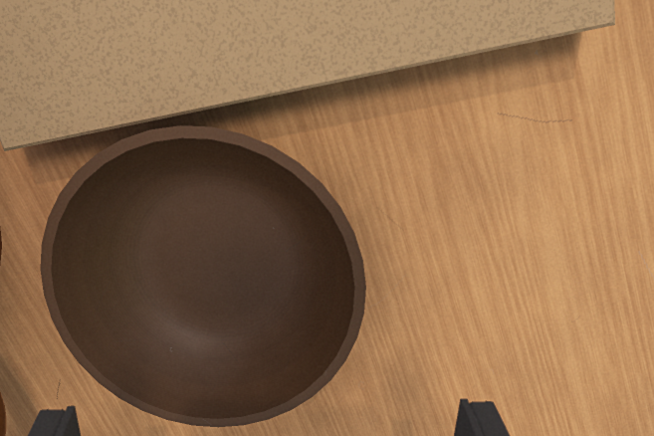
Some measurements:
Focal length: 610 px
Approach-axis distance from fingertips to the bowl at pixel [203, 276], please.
about 7.3 centimetres
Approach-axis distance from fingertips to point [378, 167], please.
about 7.5 centimetres
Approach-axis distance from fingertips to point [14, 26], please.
about 6.9 centimetres
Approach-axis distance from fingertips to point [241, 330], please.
about 6.9 centimetres
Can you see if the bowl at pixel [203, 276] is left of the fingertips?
yes
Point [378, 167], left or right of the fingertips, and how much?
right by 3.2 centimetres
